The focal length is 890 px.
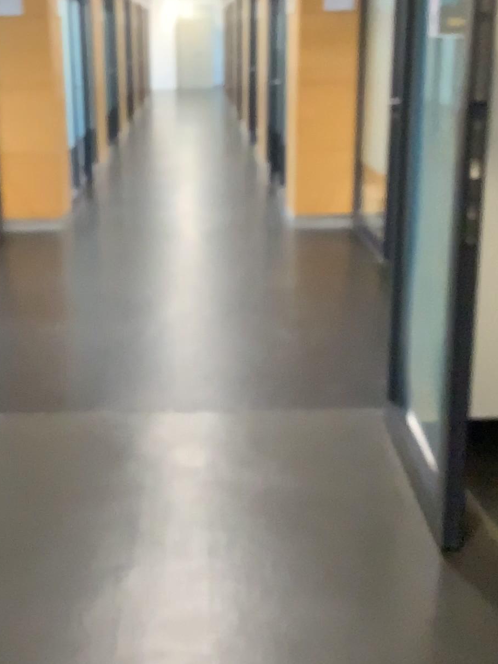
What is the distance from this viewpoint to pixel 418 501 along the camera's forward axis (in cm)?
280

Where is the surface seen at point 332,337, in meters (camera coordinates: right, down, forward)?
(0.40, 0.02, 4.33)

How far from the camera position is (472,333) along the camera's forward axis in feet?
8.05

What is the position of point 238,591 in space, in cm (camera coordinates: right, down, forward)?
(-3, 68, 241)

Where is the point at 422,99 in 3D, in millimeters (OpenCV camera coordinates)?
(553, -737, 2813)

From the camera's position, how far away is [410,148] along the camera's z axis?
9.90ft

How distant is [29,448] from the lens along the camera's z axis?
125 inches

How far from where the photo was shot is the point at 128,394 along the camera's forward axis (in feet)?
12.0

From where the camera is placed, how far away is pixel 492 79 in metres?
2.31

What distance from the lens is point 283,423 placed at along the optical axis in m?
3.41

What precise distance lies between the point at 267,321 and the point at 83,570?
2256mm

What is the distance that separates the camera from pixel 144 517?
2.75 metres

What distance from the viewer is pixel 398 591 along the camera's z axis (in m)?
2.42
